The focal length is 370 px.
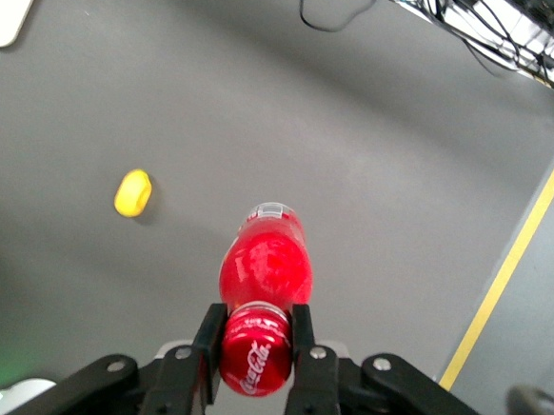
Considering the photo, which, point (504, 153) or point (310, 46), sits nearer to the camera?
point (310, 46)

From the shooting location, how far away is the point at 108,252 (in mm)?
649

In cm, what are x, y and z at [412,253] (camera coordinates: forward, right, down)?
(70.1, 25.9, 8.8)

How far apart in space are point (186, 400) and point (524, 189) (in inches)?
31.36

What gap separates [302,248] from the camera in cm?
18.2

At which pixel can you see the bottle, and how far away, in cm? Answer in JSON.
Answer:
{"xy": [265, 266], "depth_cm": 16.1}

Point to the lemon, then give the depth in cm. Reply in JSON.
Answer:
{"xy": [133, 192], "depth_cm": 60.2}

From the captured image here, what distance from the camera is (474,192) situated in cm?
69.4

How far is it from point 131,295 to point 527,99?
81.5 cm

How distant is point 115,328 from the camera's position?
67.2cm

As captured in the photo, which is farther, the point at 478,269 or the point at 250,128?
the point at 478,269

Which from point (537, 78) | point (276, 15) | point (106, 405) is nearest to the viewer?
point (106, 405)

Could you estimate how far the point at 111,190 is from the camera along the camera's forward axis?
63.2 centimetres

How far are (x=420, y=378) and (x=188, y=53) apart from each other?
2.046 ft

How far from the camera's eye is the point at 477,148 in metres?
0.68

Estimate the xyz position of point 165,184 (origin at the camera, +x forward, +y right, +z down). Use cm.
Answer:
(63.7, -19.4, -4.1)

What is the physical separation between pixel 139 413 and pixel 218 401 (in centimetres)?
74.4

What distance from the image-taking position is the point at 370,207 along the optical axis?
0.68m

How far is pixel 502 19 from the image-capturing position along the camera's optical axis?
62.4 cm
